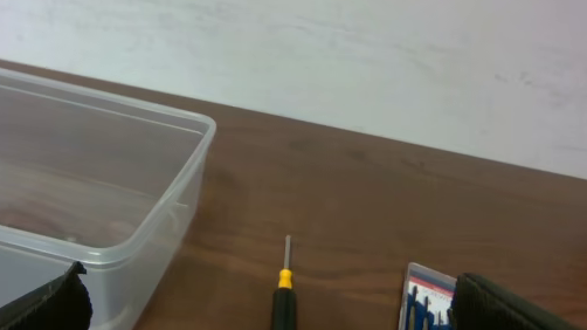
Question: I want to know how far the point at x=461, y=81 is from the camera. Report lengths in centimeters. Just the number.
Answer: 54.6

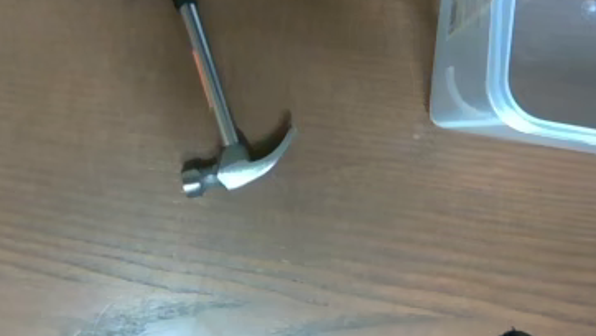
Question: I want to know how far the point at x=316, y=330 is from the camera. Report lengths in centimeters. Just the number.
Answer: 29.8

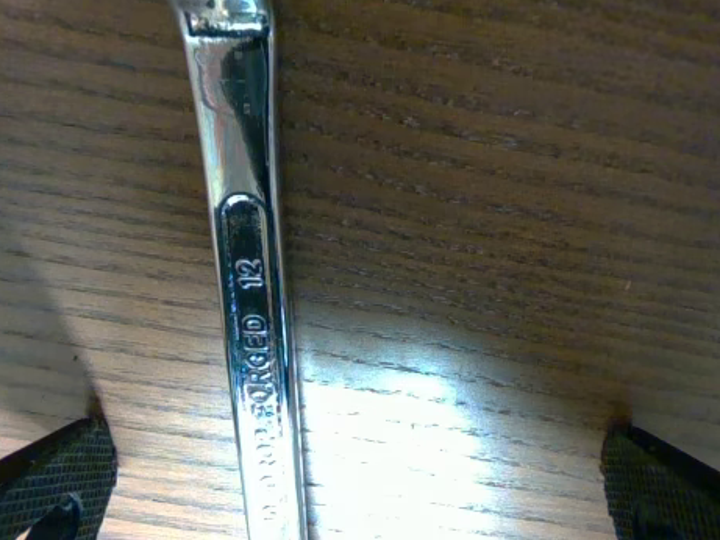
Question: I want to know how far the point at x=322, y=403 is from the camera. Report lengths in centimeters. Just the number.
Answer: 9.2

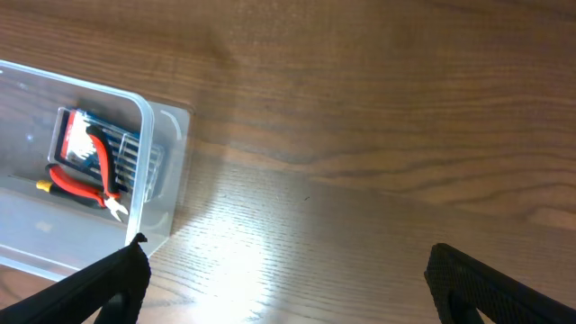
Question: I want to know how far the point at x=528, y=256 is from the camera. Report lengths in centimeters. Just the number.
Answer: 29.7

